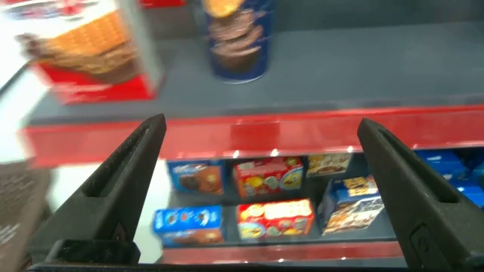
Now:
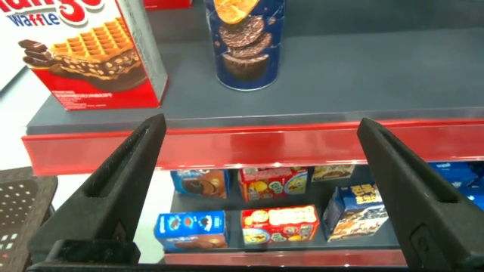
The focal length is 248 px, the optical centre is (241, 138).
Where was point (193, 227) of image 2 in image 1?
[190, 222]
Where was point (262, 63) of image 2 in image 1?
[253, 55]
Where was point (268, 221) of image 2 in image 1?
[263, 215]
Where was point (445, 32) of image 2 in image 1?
[431, 27]
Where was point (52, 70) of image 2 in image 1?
[53, 62]
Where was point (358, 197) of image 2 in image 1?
[351, 190]
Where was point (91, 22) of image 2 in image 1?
[86, 15]
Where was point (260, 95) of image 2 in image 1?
[252, 87]
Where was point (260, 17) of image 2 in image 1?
[250, 10]
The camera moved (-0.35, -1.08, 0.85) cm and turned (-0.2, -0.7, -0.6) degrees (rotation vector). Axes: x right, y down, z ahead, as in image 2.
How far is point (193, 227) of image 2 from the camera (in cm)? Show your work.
In image 1: (190, 222)
Lens distortion: small
Without the rotation = (190, 222) rotated by (0.2, 0.7, 0.6) degrees = (192, 220)
Parallax in y = 220 - 227 = -7 px, too small to triangulate
Depth by eye ~ 47.1 cm
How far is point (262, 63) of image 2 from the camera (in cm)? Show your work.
In image 1: (253, 55)
Lens distortion: small
Without the rotation = (253, 55) rotated by (0.2, 0.7, 0.6) degrees = (257, 54)
Parallax in y = 54 - 63 = -9 px, too small to triangulate
Depth by eye ~ 22.9 cm
